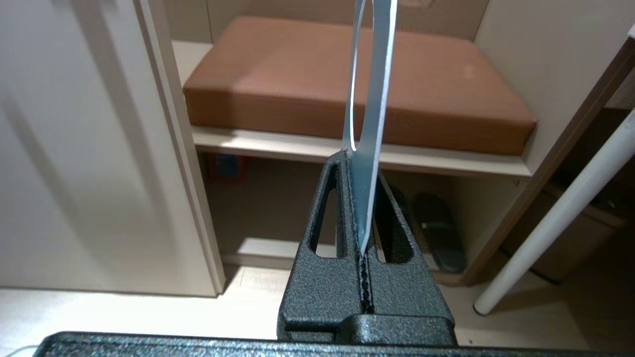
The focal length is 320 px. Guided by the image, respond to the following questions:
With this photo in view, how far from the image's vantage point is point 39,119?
46.5 cm

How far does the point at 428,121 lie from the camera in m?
0.608

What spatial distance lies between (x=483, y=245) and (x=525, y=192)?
7.22 inches

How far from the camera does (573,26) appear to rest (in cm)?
54.0

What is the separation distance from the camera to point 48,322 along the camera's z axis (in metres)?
0.745

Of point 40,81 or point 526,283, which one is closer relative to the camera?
point 40,81

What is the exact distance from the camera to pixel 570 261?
0.864 m

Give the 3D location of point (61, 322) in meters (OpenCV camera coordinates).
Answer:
(-0.603, 0.337, 0.746)

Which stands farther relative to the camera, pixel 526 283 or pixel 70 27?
pixel 526 283

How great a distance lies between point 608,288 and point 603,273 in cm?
5.2

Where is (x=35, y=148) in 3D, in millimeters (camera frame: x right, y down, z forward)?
(-447, -48, 502)

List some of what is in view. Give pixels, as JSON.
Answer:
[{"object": "sign", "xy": [370, 99]}]

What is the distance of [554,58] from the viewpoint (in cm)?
58.0

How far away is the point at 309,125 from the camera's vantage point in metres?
0.628

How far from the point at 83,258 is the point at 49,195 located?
201 millimetres

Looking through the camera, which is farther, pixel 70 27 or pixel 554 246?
pixel 554 246

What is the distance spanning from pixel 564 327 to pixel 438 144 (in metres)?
0.656

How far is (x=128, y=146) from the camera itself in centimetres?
49.6
